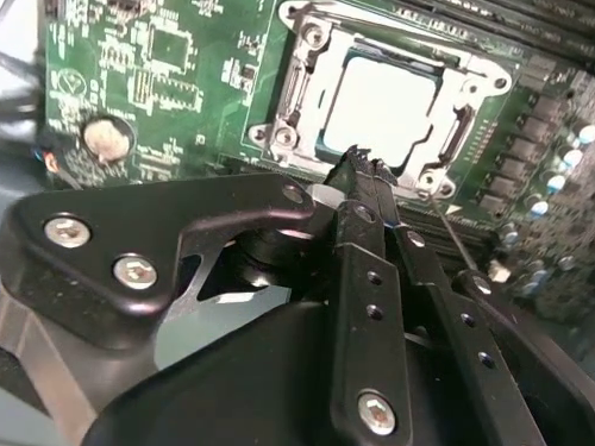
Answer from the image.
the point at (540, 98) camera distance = 193 mm
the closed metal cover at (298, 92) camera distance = 200 mm
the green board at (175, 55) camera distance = 202 mm
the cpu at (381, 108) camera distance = 199 mm
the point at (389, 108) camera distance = 199 mm
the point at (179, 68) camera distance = 205 mm
